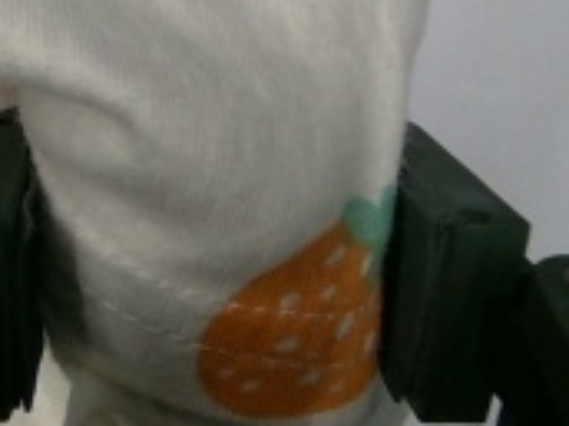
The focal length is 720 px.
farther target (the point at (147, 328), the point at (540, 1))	The point at (540, 1).
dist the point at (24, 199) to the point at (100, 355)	2.1 cm.
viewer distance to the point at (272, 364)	8.8 cm.
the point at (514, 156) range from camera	22.1 cm.
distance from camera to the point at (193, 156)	7.7 cm.
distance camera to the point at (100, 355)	8.8 cm.
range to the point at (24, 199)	8.2 cm.
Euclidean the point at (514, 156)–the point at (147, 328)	16.1 cm.
